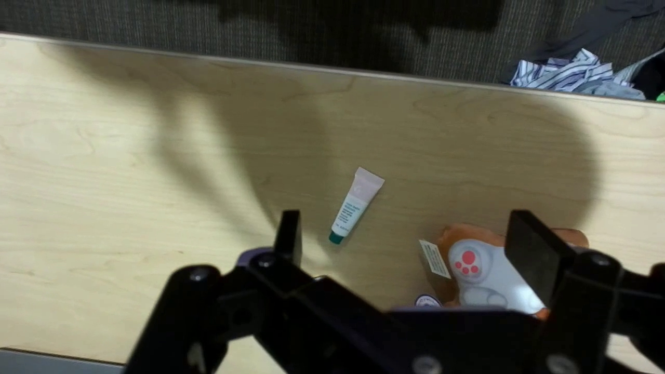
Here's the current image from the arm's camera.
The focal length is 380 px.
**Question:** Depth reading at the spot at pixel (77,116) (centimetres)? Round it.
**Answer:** approximately 33 centimeters

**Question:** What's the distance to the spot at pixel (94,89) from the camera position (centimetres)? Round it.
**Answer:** approximately 32 centimeters

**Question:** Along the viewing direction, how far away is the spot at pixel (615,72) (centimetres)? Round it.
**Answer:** approximately 91 centimeters

